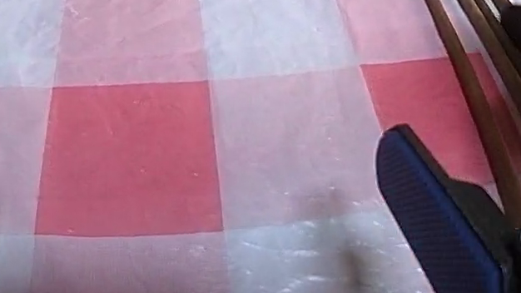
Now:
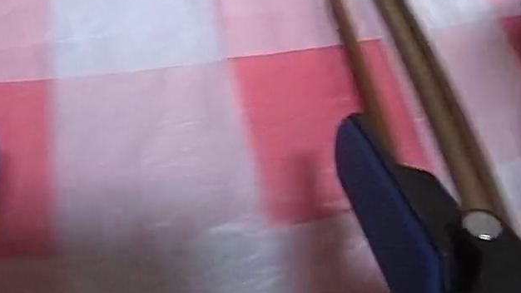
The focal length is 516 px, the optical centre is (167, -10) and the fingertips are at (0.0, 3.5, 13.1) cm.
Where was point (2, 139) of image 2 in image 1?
[164, 133]
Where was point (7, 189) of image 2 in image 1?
[173, 173]
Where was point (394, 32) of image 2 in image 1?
[491, 47]
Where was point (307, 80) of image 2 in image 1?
[423, 84]
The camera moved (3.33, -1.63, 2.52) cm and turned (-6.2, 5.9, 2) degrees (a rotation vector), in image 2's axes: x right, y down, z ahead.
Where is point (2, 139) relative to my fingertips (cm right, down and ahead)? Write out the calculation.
In image 1: (164, 133)
Lens distortion: too large to triangulate
Depth ≈ 14.5 cm
Right of the camera ≈ -5.0 cm
Down from the camera ≈ 4.5 cm
Offset = (right, down, depth) - fingertips = (-5.0, 4.5, 14.5) - (0.0, 3.5, 13.1) = (-5.0, 1.0, 1.4) cm
Between the fingers? maybe
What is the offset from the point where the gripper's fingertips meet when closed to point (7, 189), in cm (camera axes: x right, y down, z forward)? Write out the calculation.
In image 1: (173, 173)
Lens distortion: too large to triangulate
Depth ≈ 13.4 cm
Right of the camera ≈ -4.5 cm
Down from the camera ≈ 5.7 cm
Offset = (right, down, depth) - fingertips = (-4.5, 5.7, 13.4) - (0.0, 3.5, 13.1) = (-4.5, 2.2, 0.3) cm
Between the fingers? no
